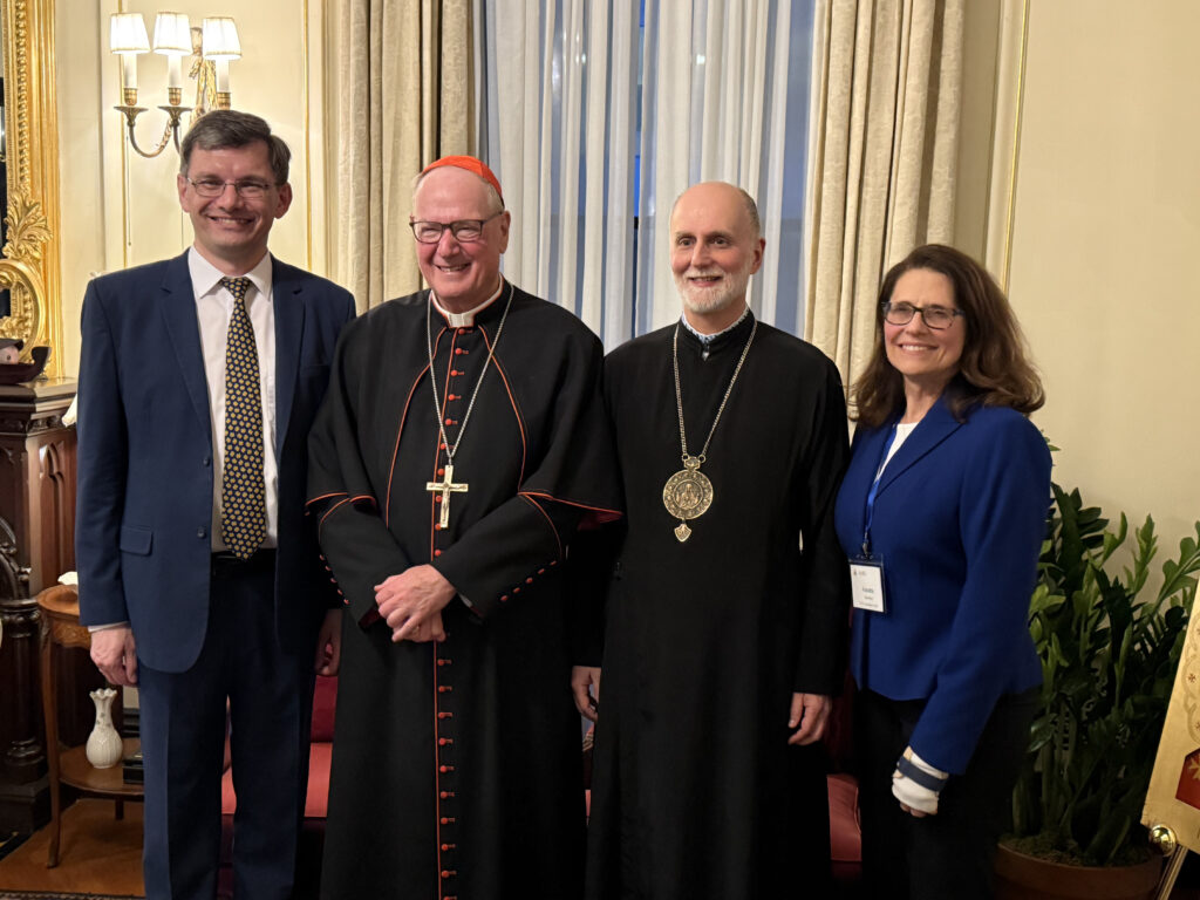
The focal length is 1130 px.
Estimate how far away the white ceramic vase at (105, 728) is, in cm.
341.8
